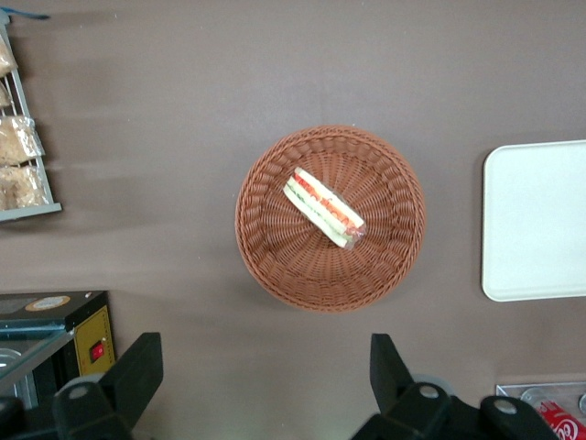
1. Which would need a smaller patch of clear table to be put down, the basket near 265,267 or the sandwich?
the sandwich
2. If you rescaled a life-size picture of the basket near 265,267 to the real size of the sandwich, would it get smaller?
yes
